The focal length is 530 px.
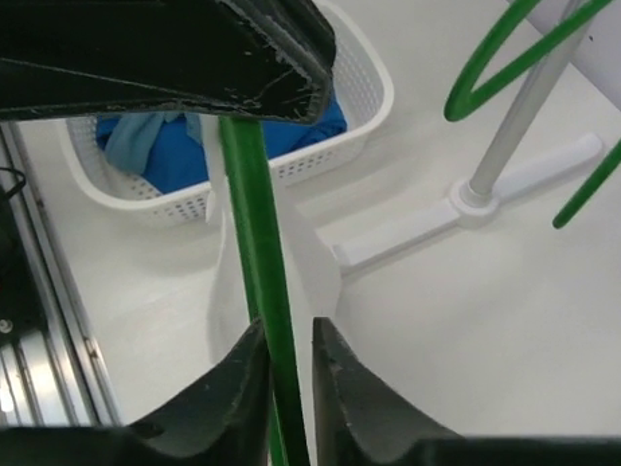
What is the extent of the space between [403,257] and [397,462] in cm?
55.0

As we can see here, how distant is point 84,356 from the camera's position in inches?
20.45

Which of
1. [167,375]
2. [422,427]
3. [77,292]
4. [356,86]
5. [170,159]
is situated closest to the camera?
[422,427]

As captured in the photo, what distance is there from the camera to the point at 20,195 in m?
0.610

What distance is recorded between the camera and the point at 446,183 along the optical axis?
0.634 m

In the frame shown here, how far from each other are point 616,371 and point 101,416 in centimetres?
51.2

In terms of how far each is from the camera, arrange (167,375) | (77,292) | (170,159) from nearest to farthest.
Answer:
(167,375) → (77,292) → (170,159)

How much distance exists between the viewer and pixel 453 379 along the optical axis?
51.6 cm

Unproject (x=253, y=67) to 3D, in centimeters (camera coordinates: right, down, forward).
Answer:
(-1.0, -3.0, 9.6)

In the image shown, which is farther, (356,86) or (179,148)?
(356,86)

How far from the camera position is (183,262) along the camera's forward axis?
574 mm

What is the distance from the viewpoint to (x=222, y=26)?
8.9cm

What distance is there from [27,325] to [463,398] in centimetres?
44.2

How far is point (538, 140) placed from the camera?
0.670m

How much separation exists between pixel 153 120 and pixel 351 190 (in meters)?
0.241

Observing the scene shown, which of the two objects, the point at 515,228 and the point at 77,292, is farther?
the point at 515,228

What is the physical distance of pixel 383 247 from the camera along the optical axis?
0.567m

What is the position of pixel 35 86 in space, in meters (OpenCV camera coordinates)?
(-0.050, -0.027, 0.096)

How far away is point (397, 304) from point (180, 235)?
250 millimetres

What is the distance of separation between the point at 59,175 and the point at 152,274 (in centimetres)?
18.4

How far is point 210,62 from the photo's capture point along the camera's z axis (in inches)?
3.74

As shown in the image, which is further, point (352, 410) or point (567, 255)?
point (567, 255)

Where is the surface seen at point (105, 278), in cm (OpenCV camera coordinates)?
(-22.1, 4.9, 56.2)
